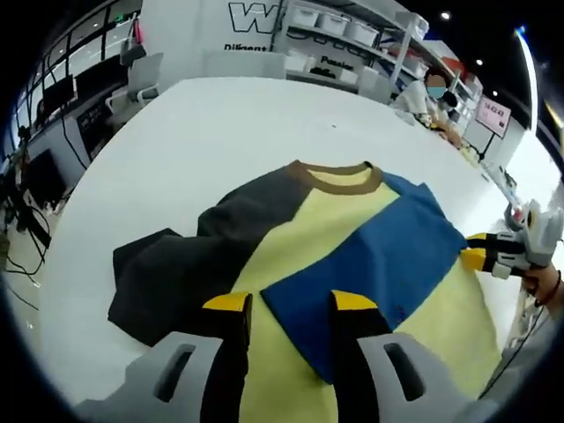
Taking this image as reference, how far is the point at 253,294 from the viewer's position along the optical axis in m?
0.123

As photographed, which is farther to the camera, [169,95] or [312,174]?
[169,95]

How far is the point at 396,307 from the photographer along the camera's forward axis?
130mm

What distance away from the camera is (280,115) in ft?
1.208

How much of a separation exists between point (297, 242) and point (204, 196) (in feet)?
0.354

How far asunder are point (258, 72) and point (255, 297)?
39.66 inches

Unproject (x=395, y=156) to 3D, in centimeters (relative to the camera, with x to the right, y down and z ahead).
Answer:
(23.8, -12.1, 34.9)

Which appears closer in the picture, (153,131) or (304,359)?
(304,359)

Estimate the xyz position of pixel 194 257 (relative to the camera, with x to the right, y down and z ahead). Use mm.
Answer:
(-57, 28, 102)

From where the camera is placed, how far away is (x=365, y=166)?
0.877 ft

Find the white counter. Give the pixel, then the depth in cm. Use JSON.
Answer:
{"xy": [203, 141], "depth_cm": 25.2}

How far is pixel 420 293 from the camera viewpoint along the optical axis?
141 millimetres

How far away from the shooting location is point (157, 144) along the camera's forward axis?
0.235 meters

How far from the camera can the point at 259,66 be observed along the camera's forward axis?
736 mm

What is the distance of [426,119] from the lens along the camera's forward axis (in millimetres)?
869

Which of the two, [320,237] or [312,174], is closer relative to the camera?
[320,237]

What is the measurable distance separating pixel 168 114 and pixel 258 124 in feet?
0.739

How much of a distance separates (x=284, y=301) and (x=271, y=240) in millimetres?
48
